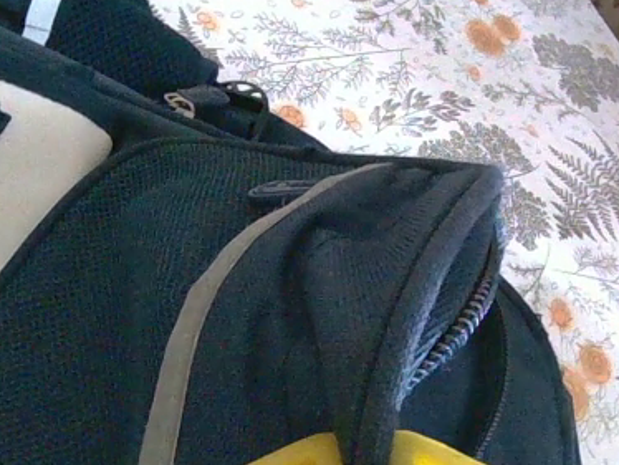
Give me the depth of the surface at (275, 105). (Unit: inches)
The surface at (275, 105) sits about 15.7 inches away.
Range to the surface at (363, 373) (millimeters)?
Approximately 82 millimeters.
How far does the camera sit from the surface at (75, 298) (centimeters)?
It's about 19.4 centimeters away.
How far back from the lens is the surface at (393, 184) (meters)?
I'd say 0.128 meters.
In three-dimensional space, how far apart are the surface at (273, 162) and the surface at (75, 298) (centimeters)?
It comes to 7.8 centimeters.
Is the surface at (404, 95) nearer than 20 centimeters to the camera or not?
No.
